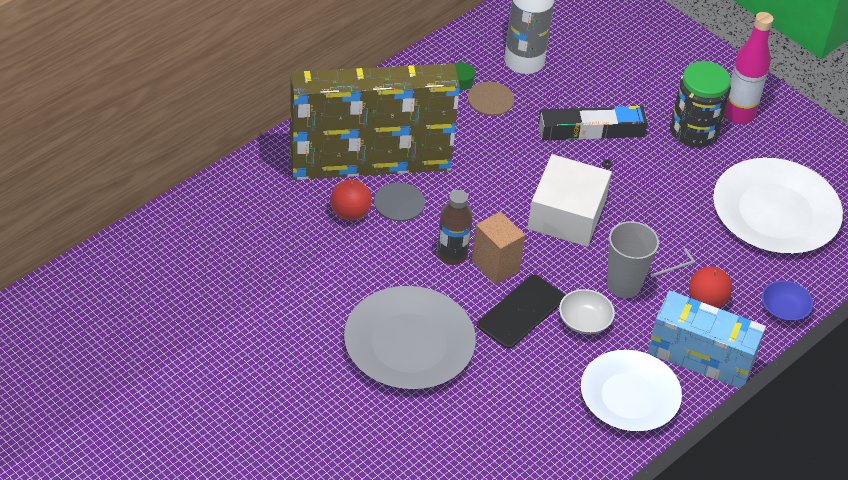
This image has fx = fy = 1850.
**What's the distance between the point at (670, 33) and the box seen at (705, 339)?**
~0.82 m

**how far away is the point at (670, 33) from the camera in this shot**
~3.51 m

**How much distance separates the camera from the bottle seen at (750, 73)?**
~3.27 m

**What distance is the bowl seen at (787, 300) from the camera at?**
~3.08 m

**Distance of the point at (277, 126) from the lens?**
~3.28 m

**Give me the range from the camera to the box seen at (705, 339).**
~2.91 m

**Does the phone seen at (520, 311) fall at a range of less than 1 m from the camera? Answer yes or no.**
no

